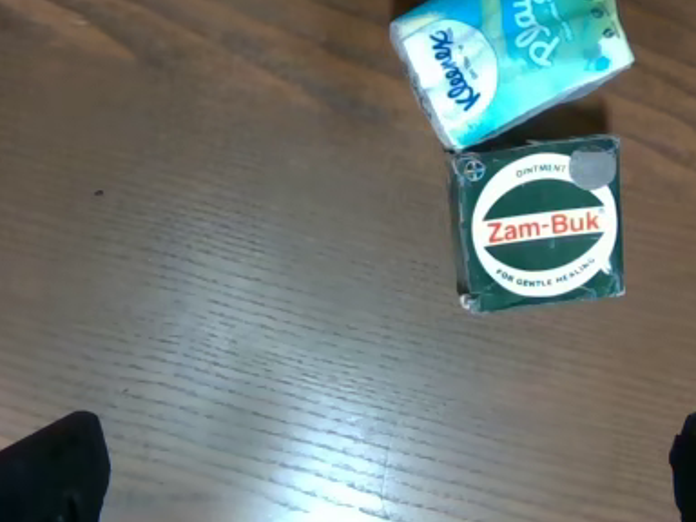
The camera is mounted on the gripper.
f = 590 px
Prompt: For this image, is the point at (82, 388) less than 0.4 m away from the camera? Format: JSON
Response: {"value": true}

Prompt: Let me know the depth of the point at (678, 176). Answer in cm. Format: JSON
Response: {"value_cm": 23.7}

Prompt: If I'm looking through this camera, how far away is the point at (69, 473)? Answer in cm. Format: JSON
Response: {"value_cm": 9.1}

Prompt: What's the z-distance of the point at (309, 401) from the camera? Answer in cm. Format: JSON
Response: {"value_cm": 26.2}

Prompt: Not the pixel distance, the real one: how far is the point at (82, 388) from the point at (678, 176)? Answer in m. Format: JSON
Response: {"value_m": 0.270}

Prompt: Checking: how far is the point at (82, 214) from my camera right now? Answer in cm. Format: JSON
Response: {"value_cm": 24.6}

